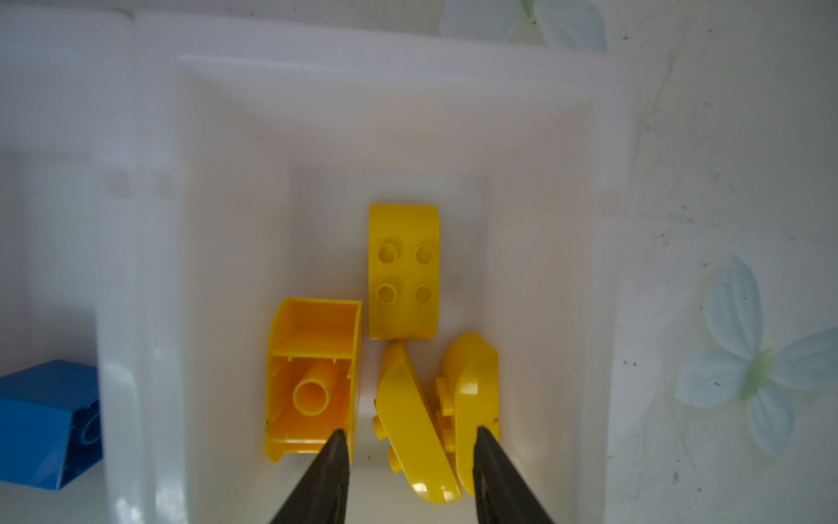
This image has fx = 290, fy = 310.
Determine the left-right offset of the larger blue brick at (68, 399) from the fingertips.
14.4 cm to the left

What is the remaining forward travel for the fingers to reach the larger blue brick at (68, 399)?
2.3 cm

